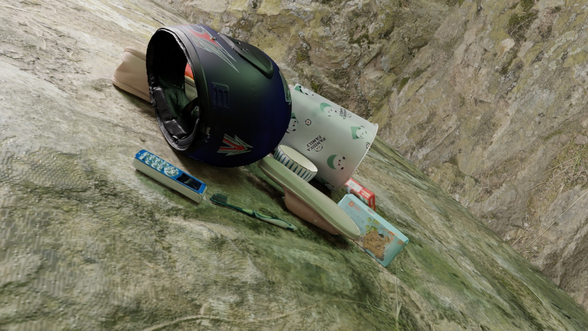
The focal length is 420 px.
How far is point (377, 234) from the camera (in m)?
0.94
